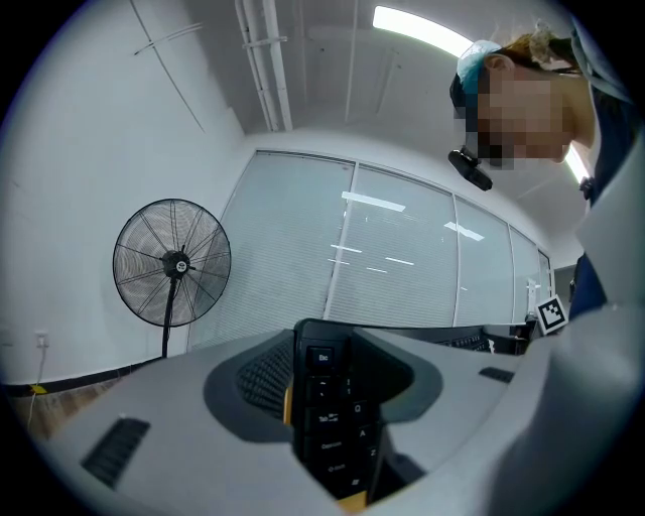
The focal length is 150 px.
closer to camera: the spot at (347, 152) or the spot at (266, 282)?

That's the spot at (266, 282).

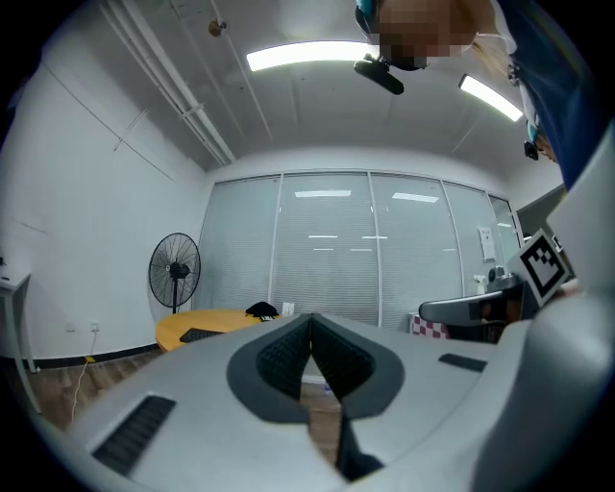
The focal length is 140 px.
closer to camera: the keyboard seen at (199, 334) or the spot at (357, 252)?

That's the keyboard seen at (199, 334).

